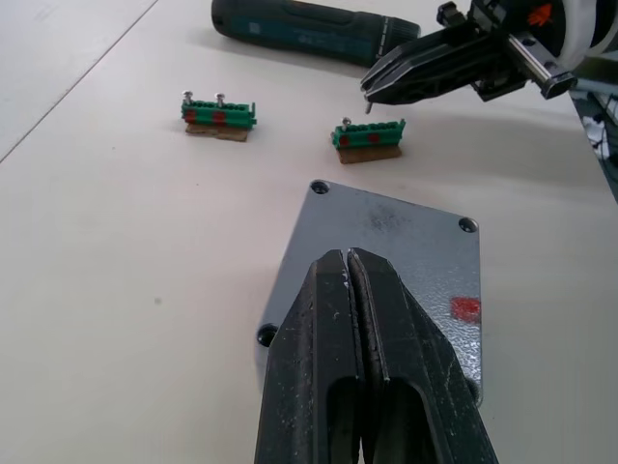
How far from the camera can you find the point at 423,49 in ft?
0.70

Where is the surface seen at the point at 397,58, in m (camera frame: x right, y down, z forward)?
(0.050, -0.099, 0.218)

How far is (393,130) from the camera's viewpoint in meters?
0.24

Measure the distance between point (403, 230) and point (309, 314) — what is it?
86mm

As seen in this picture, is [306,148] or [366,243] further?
[306,148]

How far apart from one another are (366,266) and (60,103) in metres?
0.29

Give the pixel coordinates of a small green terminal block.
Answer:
(367, 133)

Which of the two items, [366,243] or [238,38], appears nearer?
[366,243]

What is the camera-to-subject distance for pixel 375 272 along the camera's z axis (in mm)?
76

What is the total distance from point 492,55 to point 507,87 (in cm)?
2.9

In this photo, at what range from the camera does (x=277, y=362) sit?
0.06 meters

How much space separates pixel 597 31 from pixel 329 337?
0.23 metres

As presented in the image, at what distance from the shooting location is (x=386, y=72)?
224 millimetres

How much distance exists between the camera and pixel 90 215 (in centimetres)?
21.0

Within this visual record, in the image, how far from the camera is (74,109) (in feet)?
0.88

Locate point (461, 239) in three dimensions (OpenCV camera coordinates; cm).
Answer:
(5.8, 0.3, 14.7)

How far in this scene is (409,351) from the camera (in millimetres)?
60
